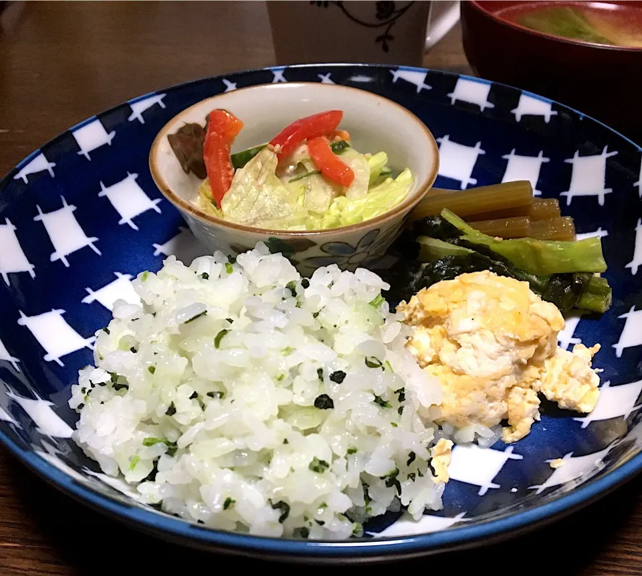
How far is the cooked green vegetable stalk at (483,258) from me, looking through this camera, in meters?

The cooked green vegetable stalk at (483,258) sits about 0.29 meters away.

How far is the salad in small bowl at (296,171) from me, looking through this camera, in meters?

The salad in small bowl at (296,171) sits about 0.32 meters away.

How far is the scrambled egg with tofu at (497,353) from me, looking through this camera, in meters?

The scrambled egg with tofu at (497,353) sits about 0.26 meters away.

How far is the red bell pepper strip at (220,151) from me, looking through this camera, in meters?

The red bell pepper strip at (220,151) sits about 0.31 meters away.

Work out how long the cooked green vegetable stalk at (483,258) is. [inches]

It's about 3 inches long.

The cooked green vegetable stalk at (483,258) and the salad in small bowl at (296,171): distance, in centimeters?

Looks like 8 centimeters.

